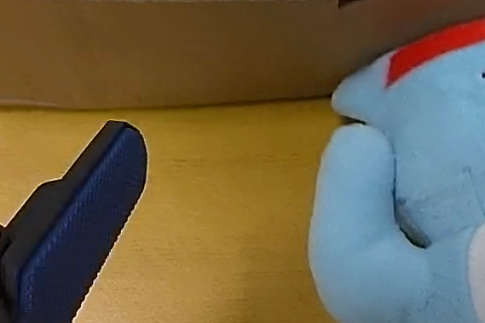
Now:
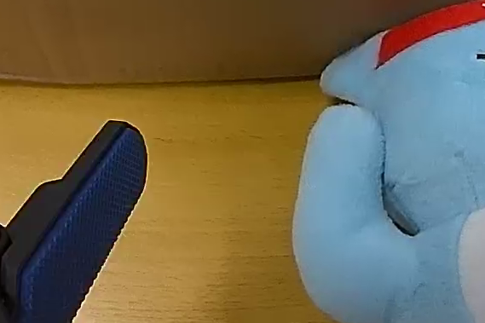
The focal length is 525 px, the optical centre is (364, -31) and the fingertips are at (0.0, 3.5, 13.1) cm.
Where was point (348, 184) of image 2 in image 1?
[361, 200]
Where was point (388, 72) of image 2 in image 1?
[397, 91]
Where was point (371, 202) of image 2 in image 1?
[383, 217]
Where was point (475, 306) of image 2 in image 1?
[484, 314]
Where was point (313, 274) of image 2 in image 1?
[328, 288]
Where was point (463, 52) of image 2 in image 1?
[469, 71]
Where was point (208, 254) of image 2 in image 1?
[226, 270]
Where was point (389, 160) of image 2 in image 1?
[400, 177]
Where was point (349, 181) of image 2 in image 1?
[362, 198]
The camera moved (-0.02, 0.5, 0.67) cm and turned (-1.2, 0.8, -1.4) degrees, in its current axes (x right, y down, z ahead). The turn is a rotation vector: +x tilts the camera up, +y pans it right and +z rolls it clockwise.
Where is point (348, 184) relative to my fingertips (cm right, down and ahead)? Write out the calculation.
Same point in image 1: (361, 200)
Lens distortion: too large to triangulate
Depth ≈ 16.3 cm
Right of the camera ≈ -0.5 cm
Down from the camera ≈ 7.1 cm
From the fingertips = (right, down, depth) − fingertips = (-0.5, 7.1, 16.3) − (0.0, 3.5, 13.1) = (-0.5, 3.6, 3.2) cm
Between the fingers? no
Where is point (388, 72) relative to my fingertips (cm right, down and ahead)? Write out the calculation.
Same point in image 1: (397, 91)
Lens distortion: small
Without the rotation = (397, 91) rotated by (1.2, -0.8, 1.4) degrees = (387, 80)
Disparity in y = 80 − 72 = 8 px, too small to triangulate
Depth ≈ 20.2 cm
Right of the camera = (x − centre x) × depth / focal length = (388 − 364) × 20.2 / 525 = 0.9 cm
Down from the camera = (y − centre y) × depth / focal length = (72 − (-31)) × 20.2 / 525 = 4.0 cm
From the fingertips = (right, down, depth) − fingertips = (0.9, 4.0, 20.2) − (0.0, 3.5, 13.1) = (0.9, 0.5, 7.1) cm
Between the fingers? no
